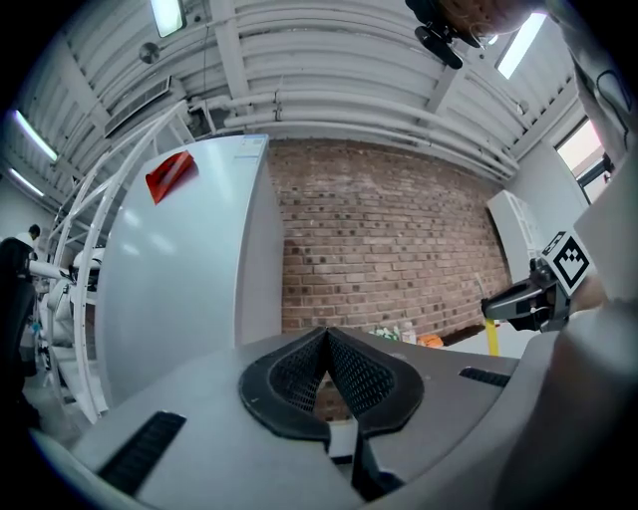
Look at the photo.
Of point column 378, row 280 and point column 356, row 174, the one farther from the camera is point column 356, row 174.
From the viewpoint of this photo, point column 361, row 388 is 0.06 metres away.
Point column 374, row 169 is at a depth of 1.16 metres.
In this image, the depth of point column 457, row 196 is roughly 1.17 metres.
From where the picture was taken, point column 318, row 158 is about 1.16 metres away.
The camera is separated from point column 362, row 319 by 0.79 metres.
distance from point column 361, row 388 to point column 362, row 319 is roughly 0.81 metres
